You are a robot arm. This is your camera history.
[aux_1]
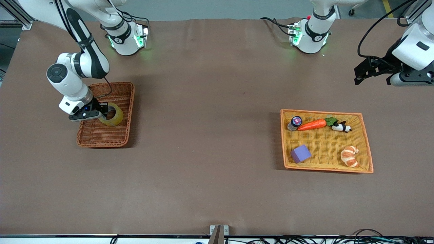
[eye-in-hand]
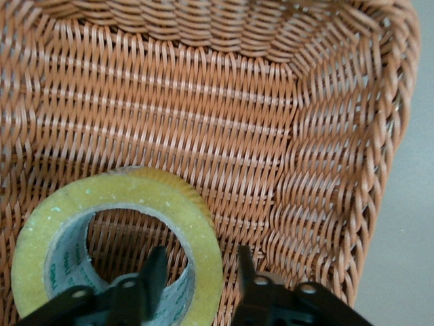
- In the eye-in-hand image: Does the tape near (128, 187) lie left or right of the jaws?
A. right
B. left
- B.
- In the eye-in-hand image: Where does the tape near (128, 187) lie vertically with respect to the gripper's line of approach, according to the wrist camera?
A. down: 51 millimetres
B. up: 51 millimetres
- B.
